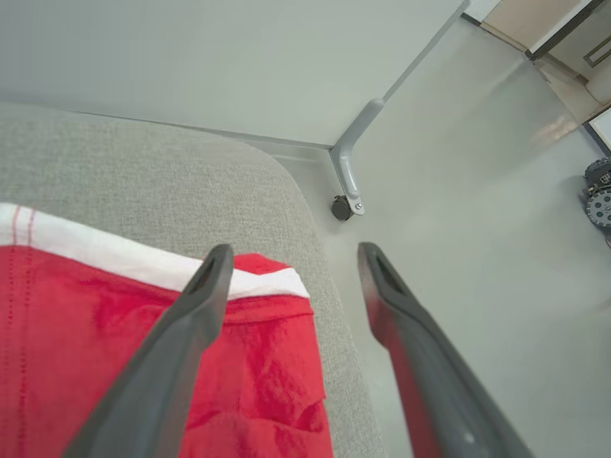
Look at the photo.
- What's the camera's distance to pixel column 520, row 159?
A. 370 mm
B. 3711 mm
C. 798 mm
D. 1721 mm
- D. 1721 mm
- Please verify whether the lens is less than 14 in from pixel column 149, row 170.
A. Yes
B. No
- A. Yes
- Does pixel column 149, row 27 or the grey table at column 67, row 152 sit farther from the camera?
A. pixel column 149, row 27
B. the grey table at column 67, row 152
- A. pixel column 149, row 27
